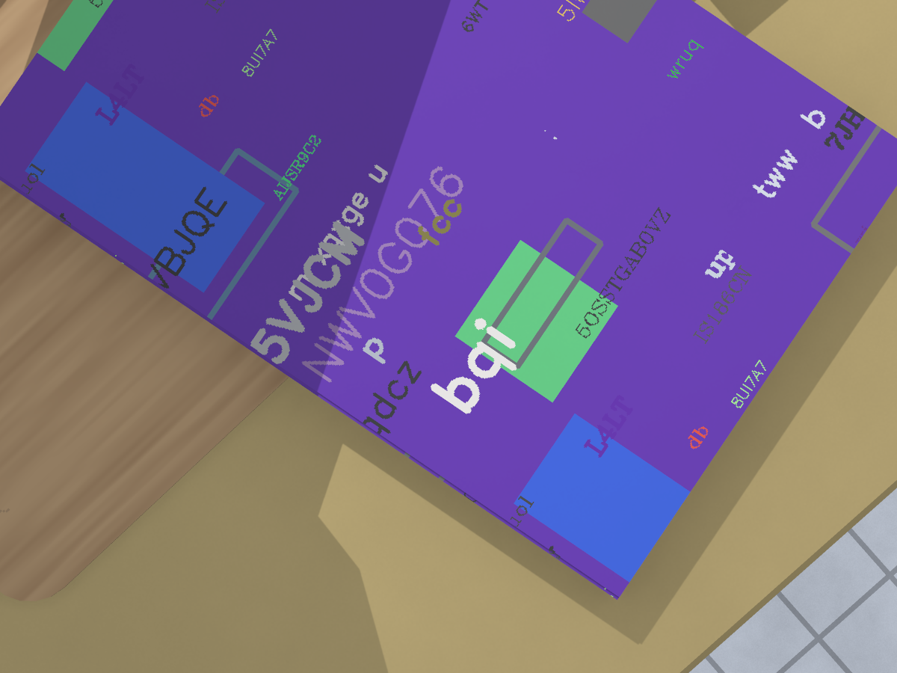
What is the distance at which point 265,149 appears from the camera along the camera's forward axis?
2.646 ft

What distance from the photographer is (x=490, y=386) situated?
0.80 meters

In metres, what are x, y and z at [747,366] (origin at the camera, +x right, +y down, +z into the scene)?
(0.087, 0.009, 0.804)

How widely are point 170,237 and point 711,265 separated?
157 millimetres

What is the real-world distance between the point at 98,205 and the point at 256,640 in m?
0.14

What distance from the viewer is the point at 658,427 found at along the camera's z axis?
31.61 inches

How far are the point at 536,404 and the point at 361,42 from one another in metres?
0.12

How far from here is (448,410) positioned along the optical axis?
0.80 meters

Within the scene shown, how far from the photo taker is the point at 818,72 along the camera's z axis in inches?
32.55

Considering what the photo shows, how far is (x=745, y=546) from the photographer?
821 mm

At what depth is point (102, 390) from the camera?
2.694 ft

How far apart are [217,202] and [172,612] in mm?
122

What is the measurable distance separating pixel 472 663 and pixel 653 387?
9.8cm

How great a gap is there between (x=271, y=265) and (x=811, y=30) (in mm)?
176

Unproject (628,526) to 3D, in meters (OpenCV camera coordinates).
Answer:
(0.052, 0.055, 0.802)

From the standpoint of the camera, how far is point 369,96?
80.7 centimetres

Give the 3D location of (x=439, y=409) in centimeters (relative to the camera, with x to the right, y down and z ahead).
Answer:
(-0.2, 2.1, 80.3)

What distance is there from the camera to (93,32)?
80.8 cm
